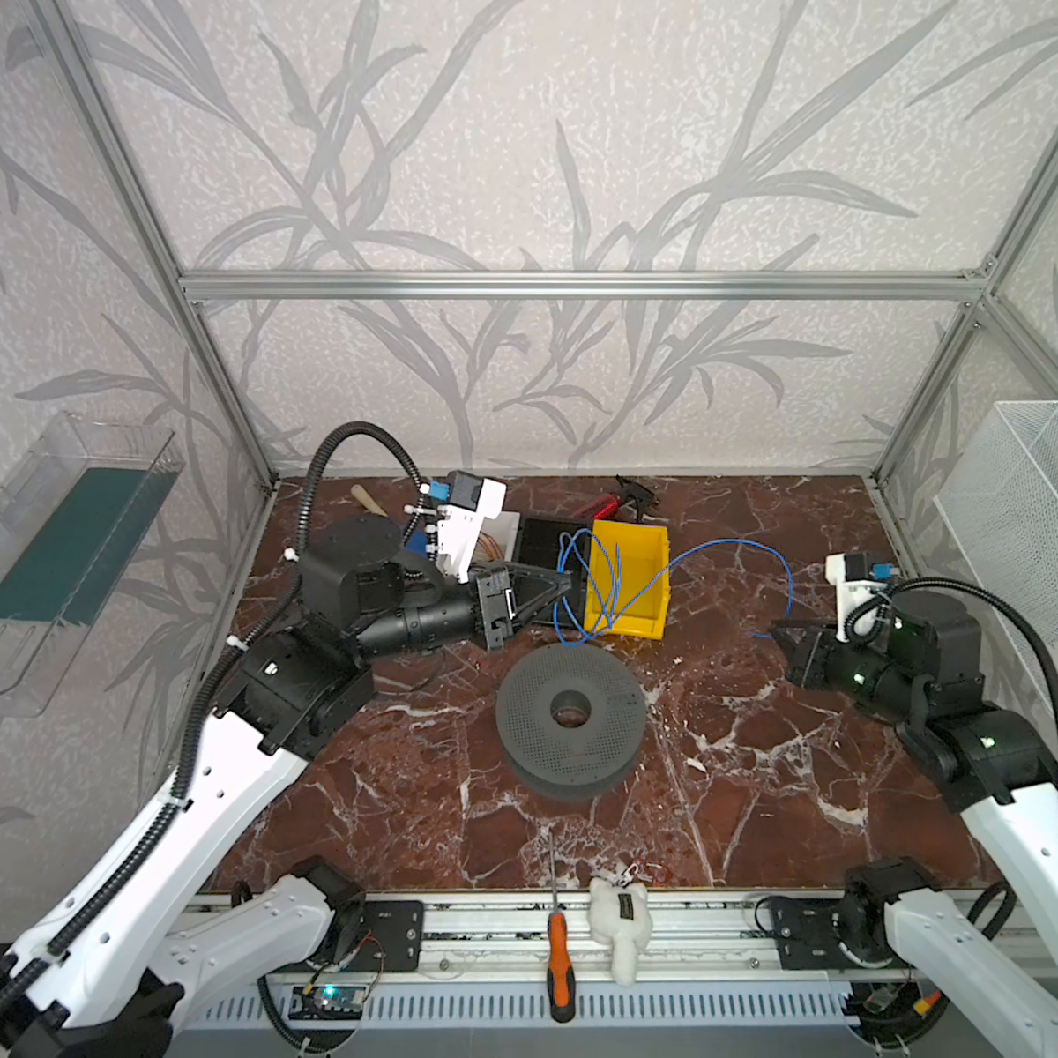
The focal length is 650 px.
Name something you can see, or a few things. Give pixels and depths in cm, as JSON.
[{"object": "green circuit board", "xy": [316, 1002], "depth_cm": 72.1}, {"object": "orange handled screwdriver", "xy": [561, 980], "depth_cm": 69.8}, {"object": "white plastic part", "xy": [620, 914], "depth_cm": 73.6}, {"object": "aluminium frame profile", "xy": [197, 287], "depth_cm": 95.7}]
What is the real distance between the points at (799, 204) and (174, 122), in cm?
82.7
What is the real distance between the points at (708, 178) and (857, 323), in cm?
36.0
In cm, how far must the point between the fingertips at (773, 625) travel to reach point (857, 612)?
12.7
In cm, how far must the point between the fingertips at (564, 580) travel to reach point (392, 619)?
16.4
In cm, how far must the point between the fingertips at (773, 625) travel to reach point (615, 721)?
24.4
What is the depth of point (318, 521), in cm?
117.1
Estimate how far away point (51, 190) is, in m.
0.747
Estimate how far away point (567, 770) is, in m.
0.814
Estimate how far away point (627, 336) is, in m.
1.063
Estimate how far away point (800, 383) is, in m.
1.143
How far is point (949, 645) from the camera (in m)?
0.530
